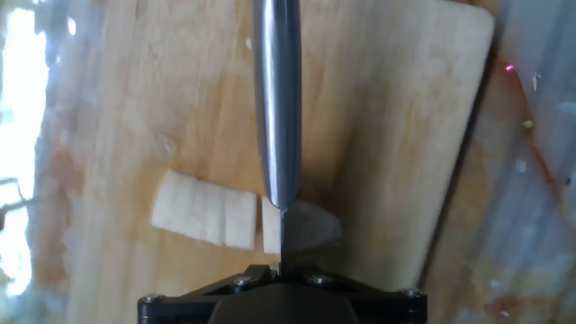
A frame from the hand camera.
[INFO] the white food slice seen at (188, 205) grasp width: 0.036 meters.
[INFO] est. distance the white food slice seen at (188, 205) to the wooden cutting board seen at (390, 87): 0.147 meters.
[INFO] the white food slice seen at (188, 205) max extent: 0.064 meters.
